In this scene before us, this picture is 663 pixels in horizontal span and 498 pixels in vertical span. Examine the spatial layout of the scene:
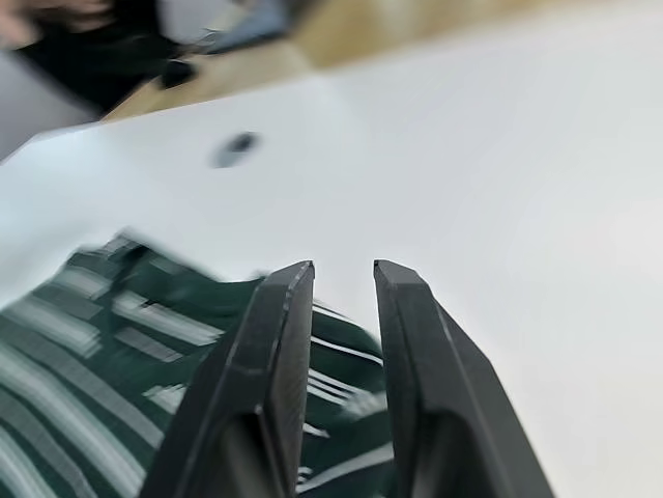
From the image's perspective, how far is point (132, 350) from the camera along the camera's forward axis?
21.5 centimetres

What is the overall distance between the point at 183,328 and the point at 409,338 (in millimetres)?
187

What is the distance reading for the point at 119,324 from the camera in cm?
23.0

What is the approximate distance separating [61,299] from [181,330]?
0.148 m

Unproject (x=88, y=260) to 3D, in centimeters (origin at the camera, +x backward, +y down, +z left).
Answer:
(-28.0, -0.3, 21.7)

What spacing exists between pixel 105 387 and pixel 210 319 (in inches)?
3.25

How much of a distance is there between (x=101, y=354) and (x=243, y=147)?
0.217 m

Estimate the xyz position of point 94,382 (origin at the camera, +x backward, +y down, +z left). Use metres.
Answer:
(-0.210, 0.079, 0.159)

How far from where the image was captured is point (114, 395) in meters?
0.199

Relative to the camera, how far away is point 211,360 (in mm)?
60

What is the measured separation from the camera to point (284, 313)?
0.067 m

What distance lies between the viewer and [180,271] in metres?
0.230

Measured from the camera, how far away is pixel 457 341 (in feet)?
0.204

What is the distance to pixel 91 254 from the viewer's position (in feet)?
0.929

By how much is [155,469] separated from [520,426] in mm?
59

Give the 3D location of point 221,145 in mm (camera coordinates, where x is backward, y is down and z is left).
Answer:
(-334, -125, 117)

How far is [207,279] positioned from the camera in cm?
21.9

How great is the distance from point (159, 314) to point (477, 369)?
21.9 cm
